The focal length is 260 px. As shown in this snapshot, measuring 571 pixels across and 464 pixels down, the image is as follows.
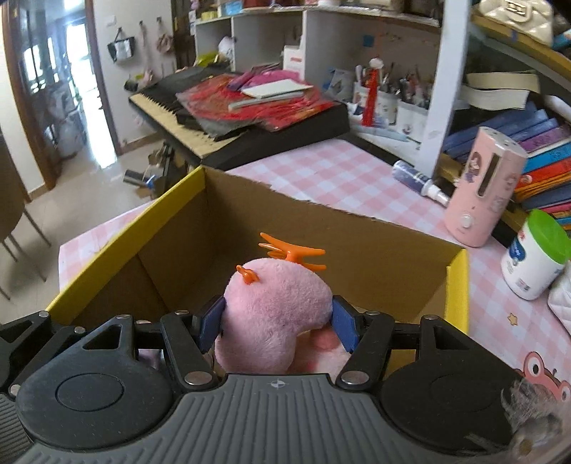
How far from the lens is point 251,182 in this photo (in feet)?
0.71

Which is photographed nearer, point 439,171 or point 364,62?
point 439,171

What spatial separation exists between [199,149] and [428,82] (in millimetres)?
576

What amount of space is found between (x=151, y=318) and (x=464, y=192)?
407 mm

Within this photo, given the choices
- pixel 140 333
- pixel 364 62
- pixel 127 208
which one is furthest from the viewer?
pixel 127 208

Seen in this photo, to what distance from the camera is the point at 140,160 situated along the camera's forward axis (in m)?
2.01

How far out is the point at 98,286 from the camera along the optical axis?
156 millimetres

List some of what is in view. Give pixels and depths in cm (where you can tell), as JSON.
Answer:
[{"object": "green lid", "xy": [549, 235]}, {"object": "small spray bottle", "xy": [417, 180], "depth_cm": 39.2}, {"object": "pink cylinder", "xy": [485, 186], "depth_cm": 25.7}, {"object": "pink plush toy", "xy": [274, 306], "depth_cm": 12.0}, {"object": "keyboard", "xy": [172, 126], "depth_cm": 58.8}, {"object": "pink checked tablecloth", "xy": [321, 171], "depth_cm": 44.4}]

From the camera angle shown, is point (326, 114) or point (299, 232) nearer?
point (299, 232)

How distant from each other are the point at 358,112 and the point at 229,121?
0.33 meters

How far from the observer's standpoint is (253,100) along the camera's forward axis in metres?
0.52

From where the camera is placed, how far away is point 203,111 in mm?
517

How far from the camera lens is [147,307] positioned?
0.22 m

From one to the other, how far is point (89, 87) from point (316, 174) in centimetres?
302.1

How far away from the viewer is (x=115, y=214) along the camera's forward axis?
5.013ft

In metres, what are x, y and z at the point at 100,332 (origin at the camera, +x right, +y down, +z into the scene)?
(-0.058, 0.032, 0.071)

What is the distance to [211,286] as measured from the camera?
27.6cm

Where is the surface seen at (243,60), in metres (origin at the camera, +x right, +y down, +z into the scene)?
(-0.122, -0.672, 0.848)
